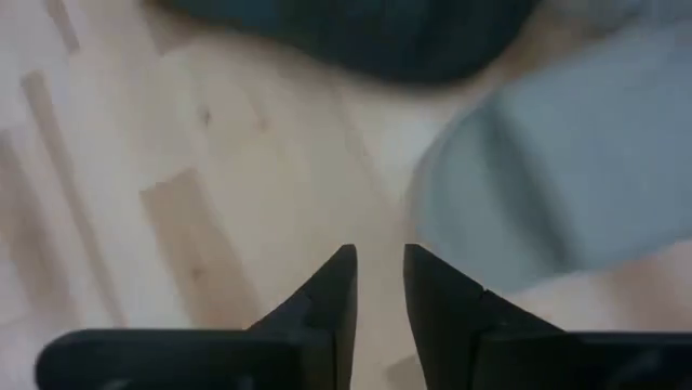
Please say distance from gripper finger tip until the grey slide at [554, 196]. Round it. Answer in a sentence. The grey slide at [554, 196] is 4 in away.
